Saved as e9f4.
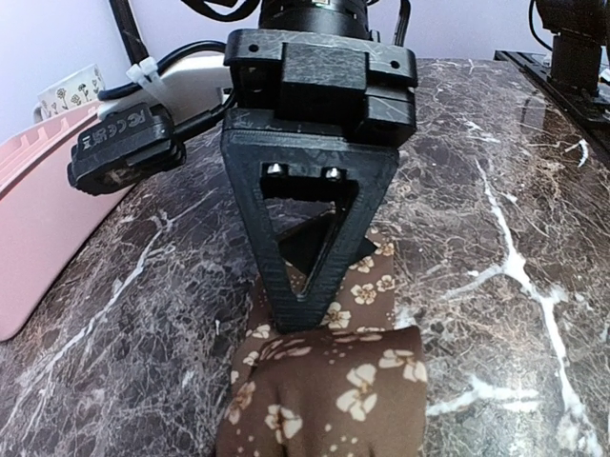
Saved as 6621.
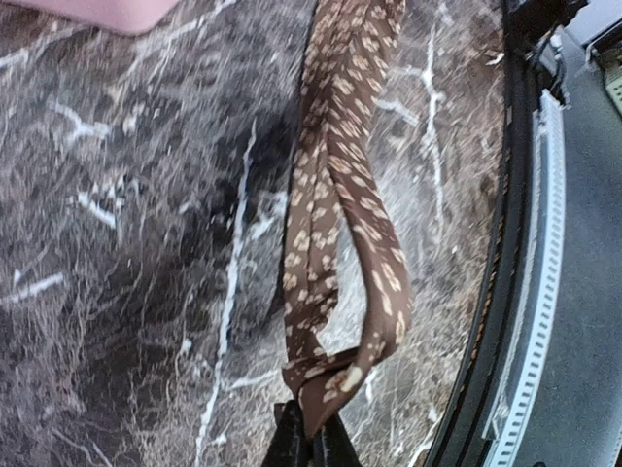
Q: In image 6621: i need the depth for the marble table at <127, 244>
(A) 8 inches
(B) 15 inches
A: A
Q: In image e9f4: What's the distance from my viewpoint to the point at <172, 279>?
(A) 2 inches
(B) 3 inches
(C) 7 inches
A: C
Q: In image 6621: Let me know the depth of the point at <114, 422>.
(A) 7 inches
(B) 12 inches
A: A
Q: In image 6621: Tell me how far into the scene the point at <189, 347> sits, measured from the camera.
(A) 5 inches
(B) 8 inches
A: B
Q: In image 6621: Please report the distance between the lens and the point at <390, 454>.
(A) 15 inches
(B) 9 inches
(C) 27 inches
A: B
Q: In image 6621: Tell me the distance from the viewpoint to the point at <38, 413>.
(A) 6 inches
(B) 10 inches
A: A
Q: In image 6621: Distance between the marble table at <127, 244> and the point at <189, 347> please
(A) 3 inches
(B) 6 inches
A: A
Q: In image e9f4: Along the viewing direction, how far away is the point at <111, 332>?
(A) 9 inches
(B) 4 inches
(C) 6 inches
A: C
